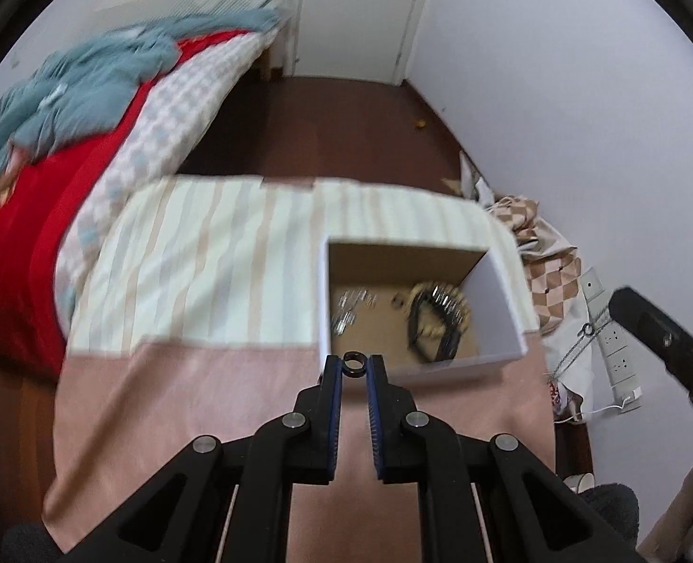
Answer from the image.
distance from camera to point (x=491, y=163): 112.0 centimeters
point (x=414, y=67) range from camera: 172.3 centimeters
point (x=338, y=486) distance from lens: 20.4 centimeters
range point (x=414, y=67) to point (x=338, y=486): 241.8 centimeters
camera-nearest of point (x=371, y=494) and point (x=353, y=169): point (x=371, y=494)
